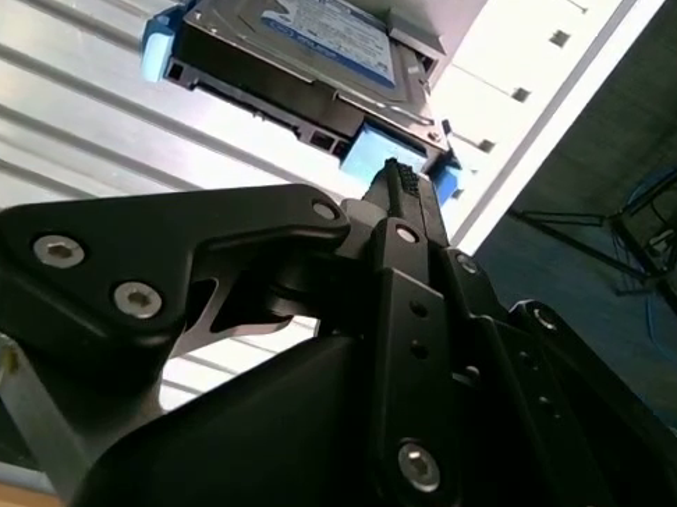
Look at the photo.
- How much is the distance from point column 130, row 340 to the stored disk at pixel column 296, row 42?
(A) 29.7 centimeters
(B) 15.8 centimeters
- (B) 15.8 centimeters
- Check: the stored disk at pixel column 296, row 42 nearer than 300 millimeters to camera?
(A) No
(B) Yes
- (B) Yes
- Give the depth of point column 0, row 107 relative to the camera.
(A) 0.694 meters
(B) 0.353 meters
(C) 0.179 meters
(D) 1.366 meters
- (B) 0.353 meters
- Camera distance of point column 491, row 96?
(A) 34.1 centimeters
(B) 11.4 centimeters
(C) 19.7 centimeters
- (A) 34.1 centimeters
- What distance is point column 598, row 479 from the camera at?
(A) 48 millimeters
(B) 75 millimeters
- (B) 75 millimeters
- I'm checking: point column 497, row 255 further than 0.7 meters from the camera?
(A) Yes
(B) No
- (A) Yes
